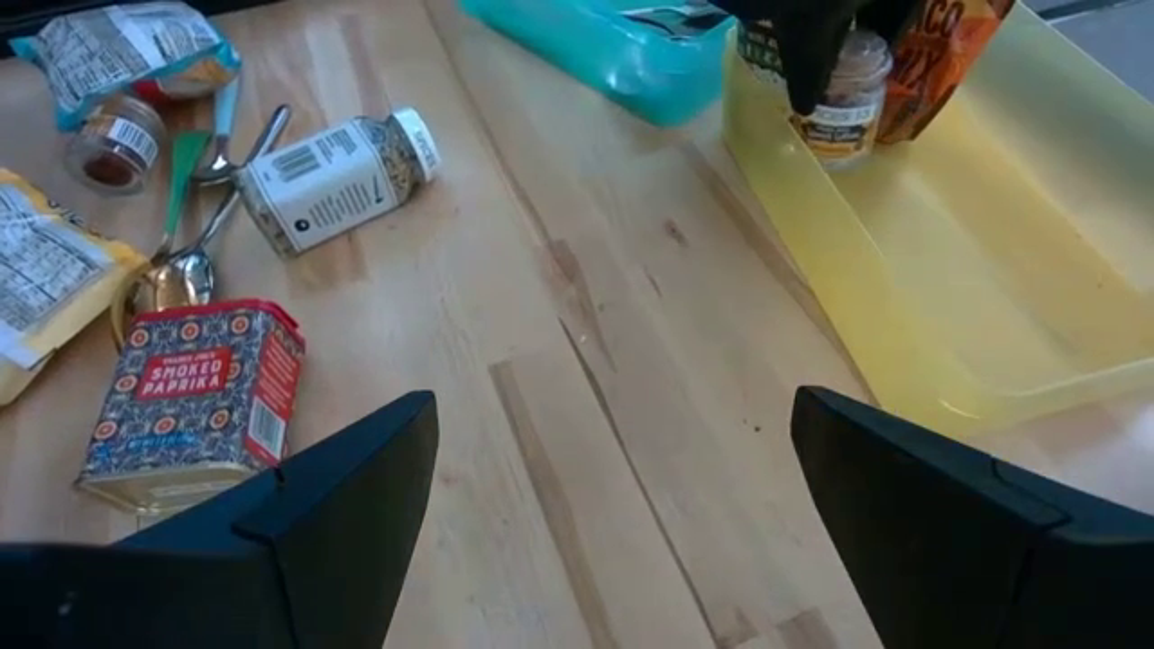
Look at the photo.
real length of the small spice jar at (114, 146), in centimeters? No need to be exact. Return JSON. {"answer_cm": 6}
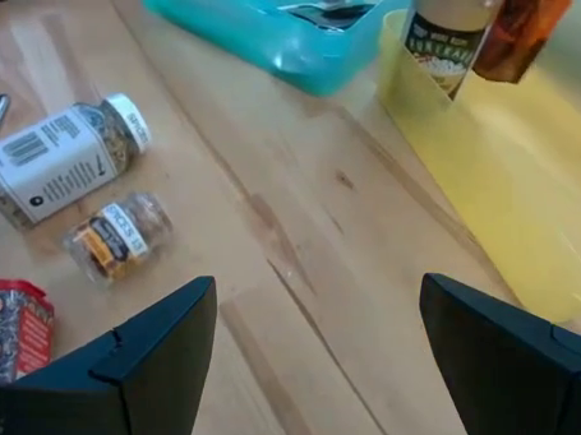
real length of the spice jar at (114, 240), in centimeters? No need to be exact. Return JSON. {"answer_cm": 6}
